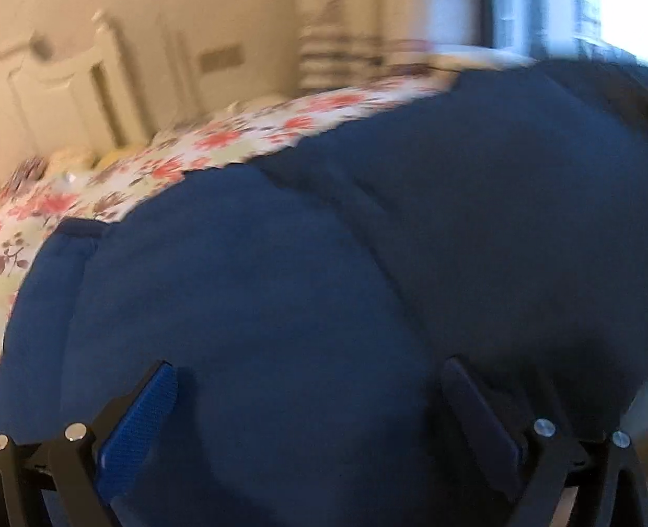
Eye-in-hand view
Say how much deeper the spot at [409, 335] sits than the spot at [386, 456]. I need it in centimeters.
=> Depth difference is 2.6 cm.
Say how much deeper the spot at [67, 94] sits than the spot at [191, 158]. I need it in centimeters.
=> Depth difference is 34.0 cm.
Say how much deeper the spot at [239, 12] sits than the spot at [232, 348]. I need it in centimeters.
=> Depth difference is 79.4 cm.
does the camera sit more than 7 cm from the spot at [418, 336]
=> Yes.
